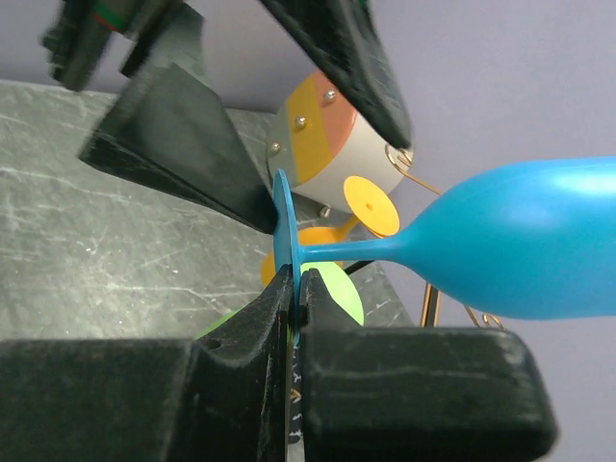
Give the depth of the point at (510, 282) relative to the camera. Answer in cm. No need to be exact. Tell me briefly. 15 centimeters or so.
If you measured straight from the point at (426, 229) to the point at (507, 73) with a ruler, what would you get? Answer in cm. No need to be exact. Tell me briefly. It's about 65 centimeters.
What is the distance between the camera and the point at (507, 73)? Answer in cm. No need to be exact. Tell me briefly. 67 centimeters.
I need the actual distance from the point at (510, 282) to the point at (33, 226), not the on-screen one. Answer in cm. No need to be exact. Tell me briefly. Just about 49 centimeters.
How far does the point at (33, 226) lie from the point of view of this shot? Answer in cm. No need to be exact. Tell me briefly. Maybe 43 centimeters.
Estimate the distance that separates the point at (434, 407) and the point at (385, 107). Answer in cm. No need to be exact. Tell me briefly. Best guess: 10 centimeters.
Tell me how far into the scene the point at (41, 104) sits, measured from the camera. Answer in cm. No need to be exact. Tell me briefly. About 51 centimeters.
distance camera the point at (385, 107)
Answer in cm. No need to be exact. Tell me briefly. 11 centimeters.
